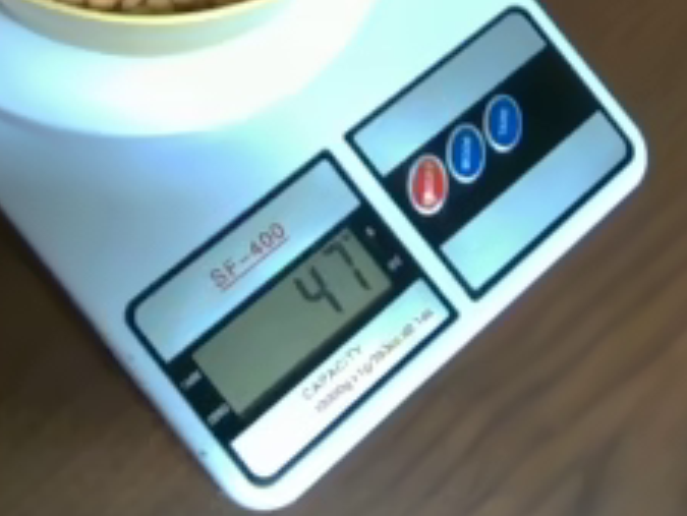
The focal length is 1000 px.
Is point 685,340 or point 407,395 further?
point 685,340

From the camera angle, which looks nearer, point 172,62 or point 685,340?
point 172,62

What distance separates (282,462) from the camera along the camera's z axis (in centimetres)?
24.5

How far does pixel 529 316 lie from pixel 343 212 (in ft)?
0.210

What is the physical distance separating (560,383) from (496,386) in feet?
0.061

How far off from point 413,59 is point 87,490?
0.466 feet

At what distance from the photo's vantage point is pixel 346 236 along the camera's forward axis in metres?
0.260

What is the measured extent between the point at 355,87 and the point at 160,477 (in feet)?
0.373

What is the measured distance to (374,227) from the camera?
0.261 metres

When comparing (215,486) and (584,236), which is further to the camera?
(584,236)

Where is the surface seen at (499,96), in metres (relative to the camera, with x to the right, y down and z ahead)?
(0.044, -0.046, 0.278)

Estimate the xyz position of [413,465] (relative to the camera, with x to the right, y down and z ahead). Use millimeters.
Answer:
(18, 54, 267)

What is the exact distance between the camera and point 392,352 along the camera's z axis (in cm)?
25.7

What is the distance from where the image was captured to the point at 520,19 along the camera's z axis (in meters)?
0.285

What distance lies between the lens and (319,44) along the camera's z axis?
256mm

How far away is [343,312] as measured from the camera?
0.256m

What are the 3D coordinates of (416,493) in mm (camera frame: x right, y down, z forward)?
(19, 60, 266)

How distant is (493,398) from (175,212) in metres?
0.100

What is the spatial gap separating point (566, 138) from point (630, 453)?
0.088 m

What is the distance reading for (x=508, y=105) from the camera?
279 mm

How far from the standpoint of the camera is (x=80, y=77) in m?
0.241
